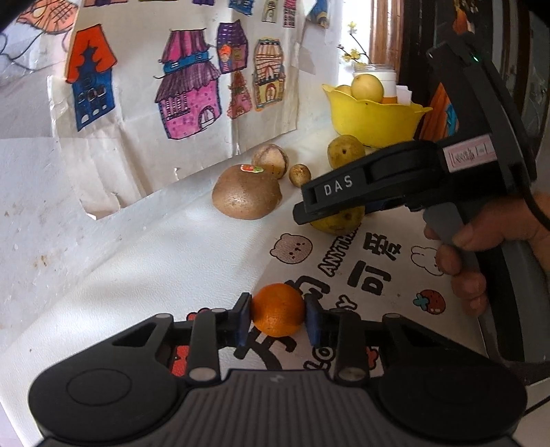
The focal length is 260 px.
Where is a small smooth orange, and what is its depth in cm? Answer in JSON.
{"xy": [277, 308], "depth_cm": 13.3}
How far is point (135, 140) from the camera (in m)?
0.178
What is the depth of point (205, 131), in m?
0.240
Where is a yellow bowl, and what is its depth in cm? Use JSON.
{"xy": [378, 124], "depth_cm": 37.4}
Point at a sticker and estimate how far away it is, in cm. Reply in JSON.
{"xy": [472, 152], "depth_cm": 8.7}
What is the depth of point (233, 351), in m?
0.143
